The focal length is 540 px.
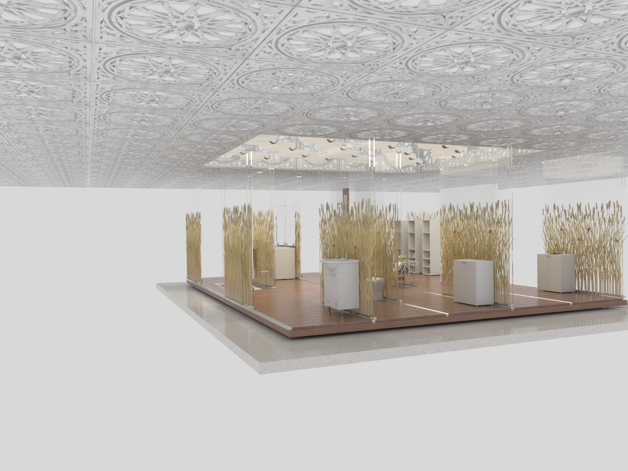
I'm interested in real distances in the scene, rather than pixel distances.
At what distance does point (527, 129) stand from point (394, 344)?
4116mm

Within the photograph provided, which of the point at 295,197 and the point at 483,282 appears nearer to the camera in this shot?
the point at 483,282

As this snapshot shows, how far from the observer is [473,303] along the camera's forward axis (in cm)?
887

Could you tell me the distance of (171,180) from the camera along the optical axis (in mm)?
16607

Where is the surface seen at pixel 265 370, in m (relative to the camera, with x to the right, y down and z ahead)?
(-0.54, 1.49, 6.02)

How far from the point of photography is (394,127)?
815cm

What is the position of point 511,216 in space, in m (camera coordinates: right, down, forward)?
(3.13, -0.31, 8.65)

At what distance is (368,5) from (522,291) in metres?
8.51

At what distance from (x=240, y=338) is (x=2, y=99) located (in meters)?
4.02

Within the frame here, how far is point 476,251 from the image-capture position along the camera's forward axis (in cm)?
931

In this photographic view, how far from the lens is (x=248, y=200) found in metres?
8.82

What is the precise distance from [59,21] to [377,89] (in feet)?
10.6

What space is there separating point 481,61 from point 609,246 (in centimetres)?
644

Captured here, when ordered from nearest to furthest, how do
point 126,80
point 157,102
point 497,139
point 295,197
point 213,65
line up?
1. point 213,65
2. point 126,80
3. point 157,102
4. point 497,139
5. point 295,197

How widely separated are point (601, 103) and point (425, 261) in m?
8.31

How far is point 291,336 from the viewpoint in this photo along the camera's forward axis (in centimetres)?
713

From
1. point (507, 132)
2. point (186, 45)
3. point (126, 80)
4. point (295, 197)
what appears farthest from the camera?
point (295, 197)

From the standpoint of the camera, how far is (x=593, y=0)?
3.58 m

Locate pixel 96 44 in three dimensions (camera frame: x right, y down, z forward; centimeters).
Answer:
(-172, -151, 431)

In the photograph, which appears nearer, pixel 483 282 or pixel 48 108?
pixel 48 108

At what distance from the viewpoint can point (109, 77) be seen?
5.25 m

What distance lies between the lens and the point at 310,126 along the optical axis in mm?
8021

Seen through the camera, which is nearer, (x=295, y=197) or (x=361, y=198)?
(x=361, y=198)
